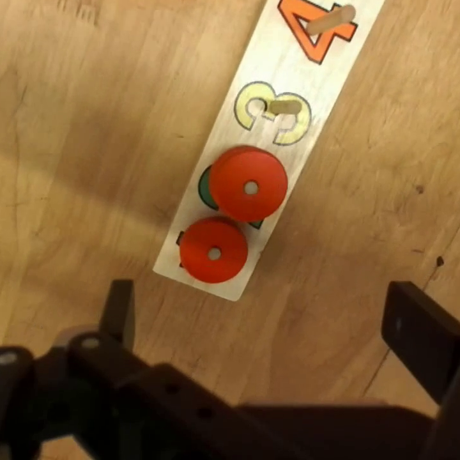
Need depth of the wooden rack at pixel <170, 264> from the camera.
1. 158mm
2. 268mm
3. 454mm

2. 268mm

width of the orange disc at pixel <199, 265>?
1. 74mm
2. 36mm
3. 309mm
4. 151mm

2. 36mm

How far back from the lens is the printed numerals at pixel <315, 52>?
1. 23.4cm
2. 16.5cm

1. 23.4cm

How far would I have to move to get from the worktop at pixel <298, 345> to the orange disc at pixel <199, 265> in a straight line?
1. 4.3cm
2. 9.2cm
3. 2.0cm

2. 9.2cm

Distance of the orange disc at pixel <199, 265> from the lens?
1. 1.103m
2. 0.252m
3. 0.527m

2. 0.252m

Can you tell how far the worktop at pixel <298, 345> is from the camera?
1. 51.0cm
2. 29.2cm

2. 29.2cm

